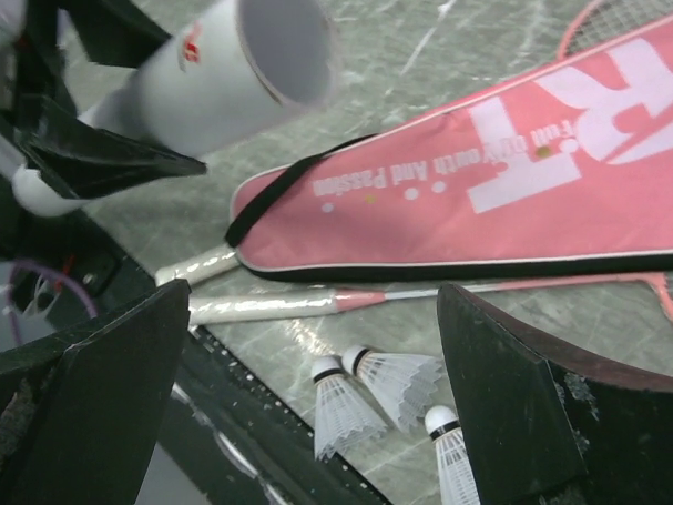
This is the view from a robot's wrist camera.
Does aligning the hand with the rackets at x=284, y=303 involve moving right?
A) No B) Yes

A) No

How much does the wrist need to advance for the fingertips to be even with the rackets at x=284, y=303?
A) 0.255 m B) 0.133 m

B) 0.133 m

